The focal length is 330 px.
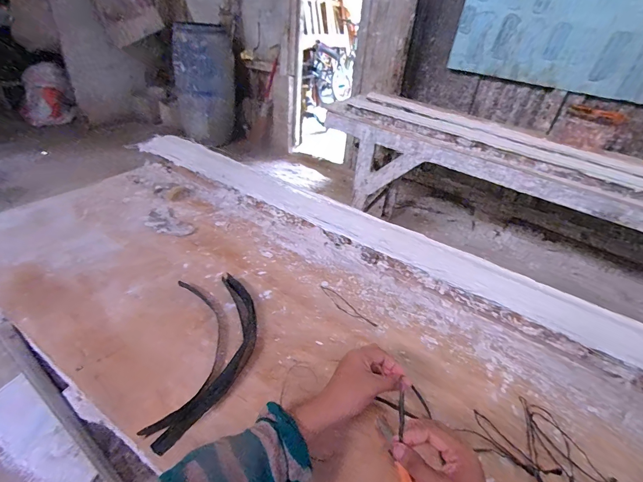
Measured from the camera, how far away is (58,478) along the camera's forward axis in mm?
1021

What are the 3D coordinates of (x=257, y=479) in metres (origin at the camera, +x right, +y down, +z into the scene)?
(-0.066, 0.245, 0.342)

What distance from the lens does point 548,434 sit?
45.0cm

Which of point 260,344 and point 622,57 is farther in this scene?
point 622,57

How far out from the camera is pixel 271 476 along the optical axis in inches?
13.56

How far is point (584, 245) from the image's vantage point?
6.777ft

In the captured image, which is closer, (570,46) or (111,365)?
(111,365)

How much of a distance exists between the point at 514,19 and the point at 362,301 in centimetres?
204.7

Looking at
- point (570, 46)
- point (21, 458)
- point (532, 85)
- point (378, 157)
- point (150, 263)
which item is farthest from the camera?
point (532, 85)

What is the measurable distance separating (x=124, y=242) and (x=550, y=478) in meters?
0.786

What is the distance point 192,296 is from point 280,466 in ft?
1.091

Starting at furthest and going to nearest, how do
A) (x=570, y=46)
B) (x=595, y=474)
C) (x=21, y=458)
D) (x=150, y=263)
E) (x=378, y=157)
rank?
(x=570, y=46)
(x=378, y=157)
(x=21, y=458)
(x=150, y=263)
(x=595, y=474)

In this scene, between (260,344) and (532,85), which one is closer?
(260,344)

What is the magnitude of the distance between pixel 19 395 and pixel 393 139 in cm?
172.9

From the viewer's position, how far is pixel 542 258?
2172 mm

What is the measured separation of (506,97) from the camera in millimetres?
2045

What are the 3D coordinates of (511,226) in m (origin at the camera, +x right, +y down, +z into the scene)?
(1.297, -0.100, 2.270)

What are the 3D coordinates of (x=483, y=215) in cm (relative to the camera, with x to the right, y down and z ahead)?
(114.1, -18.1, 234.3)

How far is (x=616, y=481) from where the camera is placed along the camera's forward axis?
413mm

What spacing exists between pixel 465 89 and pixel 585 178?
1248 mm

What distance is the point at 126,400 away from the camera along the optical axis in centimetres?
44.1

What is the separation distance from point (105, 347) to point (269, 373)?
0.832 feet

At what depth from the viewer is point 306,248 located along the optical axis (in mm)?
722
